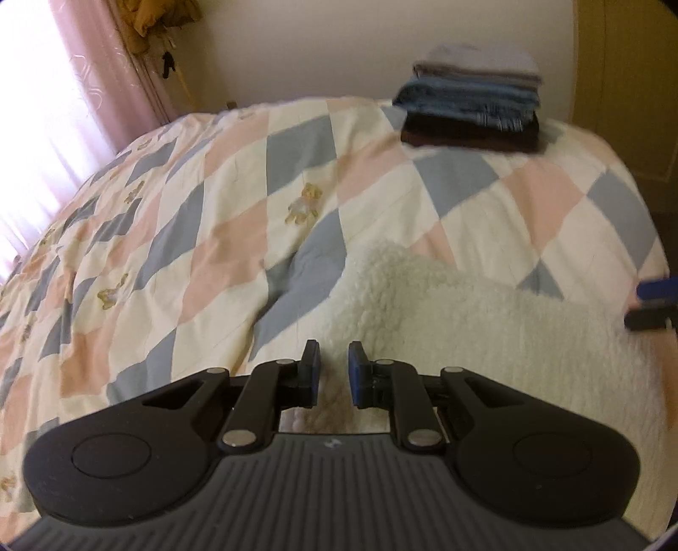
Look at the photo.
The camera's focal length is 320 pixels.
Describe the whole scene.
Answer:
A black gripper is held over a bed, with a fluffy cream item lying in front of it. A small stack of folded clothes sits towards the far side of the bed. Behind it are a plain wall and a bright window with a curtain.
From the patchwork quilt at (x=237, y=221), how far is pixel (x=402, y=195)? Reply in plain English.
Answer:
From the patchwork quilt at (x=237, y=221) to pixel (x=402, y=195) it is 23.6 cm.
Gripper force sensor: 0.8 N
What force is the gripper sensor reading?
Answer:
The gripper force sensor reads 0.8 N.
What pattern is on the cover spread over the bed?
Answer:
Diamonds with small bear-like figures
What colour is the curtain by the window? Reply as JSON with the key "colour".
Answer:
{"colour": "pink"}
